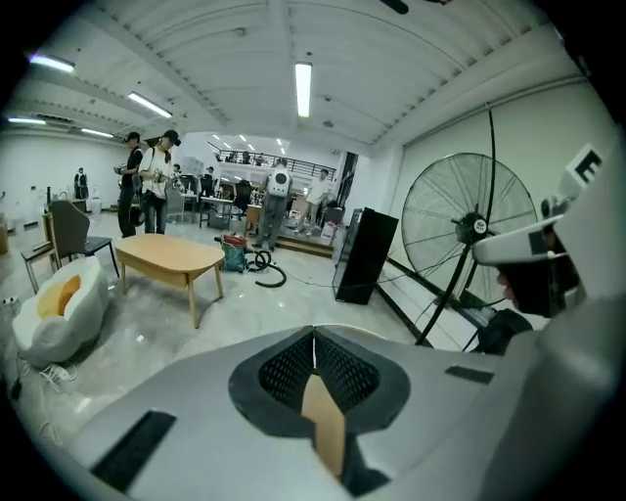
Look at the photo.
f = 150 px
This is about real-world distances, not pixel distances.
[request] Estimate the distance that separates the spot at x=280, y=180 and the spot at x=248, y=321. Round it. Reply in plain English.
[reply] Around 2.2 meters.
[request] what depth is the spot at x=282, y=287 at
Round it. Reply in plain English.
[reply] 1.7 meters, roughly.
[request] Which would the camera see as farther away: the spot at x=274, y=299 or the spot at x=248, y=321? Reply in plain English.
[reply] It's the spot at x=274, y=299.
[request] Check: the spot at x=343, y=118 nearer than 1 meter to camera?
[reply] No
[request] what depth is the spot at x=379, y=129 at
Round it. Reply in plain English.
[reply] Depth: 2.3 meters.
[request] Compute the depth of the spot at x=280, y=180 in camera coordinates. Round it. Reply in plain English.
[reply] About 2.4 meters.
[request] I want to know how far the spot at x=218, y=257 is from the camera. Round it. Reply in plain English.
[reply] 1.0 meters, roughly.
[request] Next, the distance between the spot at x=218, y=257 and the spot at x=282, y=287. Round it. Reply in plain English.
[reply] About 0.9 meters apart.
